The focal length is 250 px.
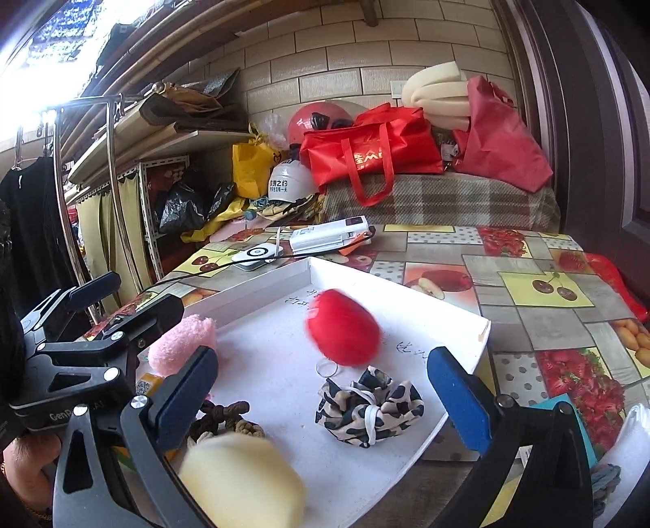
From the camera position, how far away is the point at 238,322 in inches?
11.21

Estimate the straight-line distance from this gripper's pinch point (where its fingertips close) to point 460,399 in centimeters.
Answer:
7.5

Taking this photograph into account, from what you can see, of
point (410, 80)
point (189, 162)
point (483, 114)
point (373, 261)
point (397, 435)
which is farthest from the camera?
point (189, 162)

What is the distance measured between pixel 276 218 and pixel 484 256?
654mm

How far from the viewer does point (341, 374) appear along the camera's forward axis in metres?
0.203

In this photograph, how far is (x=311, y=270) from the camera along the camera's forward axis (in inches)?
13.85

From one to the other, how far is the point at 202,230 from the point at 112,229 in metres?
0.595

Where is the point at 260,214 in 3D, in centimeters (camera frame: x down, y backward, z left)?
(-21.4, -85.6, 22.2)

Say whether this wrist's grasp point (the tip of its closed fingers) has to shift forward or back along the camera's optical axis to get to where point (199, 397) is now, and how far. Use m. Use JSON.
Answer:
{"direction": "back", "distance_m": 0.045}

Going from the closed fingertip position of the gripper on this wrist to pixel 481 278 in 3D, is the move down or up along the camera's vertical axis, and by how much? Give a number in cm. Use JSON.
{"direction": "up", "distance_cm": 3.0}

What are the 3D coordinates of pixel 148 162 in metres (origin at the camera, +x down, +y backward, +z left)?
(-0.475, -0.791, 0.739)

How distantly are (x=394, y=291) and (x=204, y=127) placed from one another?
0.857 m

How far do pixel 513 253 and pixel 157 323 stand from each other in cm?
53.1

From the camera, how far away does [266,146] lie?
0.856m

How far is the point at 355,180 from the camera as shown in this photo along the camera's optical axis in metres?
0.646

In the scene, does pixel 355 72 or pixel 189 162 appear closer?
pixel 355 72

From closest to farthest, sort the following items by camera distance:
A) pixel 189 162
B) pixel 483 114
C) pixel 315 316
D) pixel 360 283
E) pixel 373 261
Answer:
pixel 315 316, pixel 360 283, pixel 373 261, pixel 483 114, pixel 189 162

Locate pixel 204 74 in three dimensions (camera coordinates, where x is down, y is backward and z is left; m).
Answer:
(-1.096, -0.925, 0.647)

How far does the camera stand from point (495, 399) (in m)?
0.063

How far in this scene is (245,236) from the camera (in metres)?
0.627

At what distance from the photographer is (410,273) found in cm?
36.4

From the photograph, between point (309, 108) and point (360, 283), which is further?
point (309, 108)

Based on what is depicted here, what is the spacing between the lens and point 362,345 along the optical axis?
0.633 feet

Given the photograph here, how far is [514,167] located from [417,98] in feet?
1.161

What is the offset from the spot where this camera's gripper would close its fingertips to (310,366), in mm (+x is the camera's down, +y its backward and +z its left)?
(47, -86, 12)

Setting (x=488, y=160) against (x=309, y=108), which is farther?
(x=309, y=108)

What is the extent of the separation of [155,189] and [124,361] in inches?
43.47
